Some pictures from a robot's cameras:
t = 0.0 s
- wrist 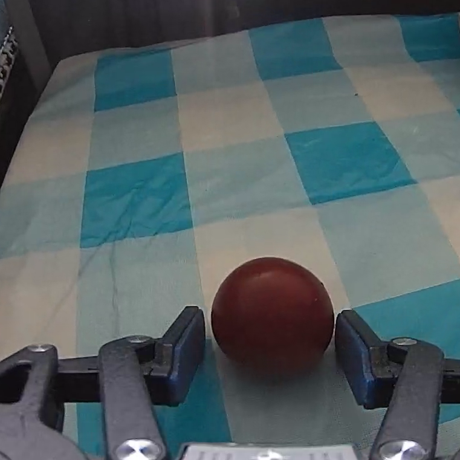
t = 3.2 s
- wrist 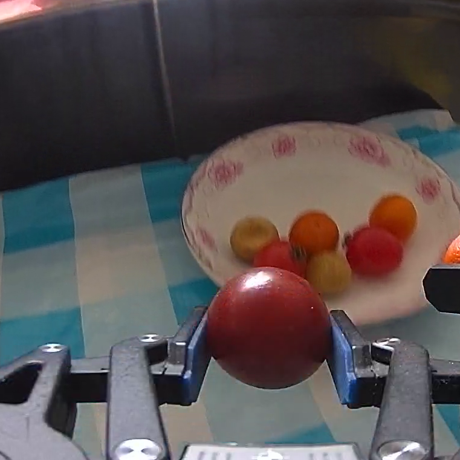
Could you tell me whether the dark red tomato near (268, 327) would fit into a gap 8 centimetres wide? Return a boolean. True
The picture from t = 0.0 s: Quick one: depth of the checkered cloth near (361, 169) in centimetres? I'd say 22 centimetres.
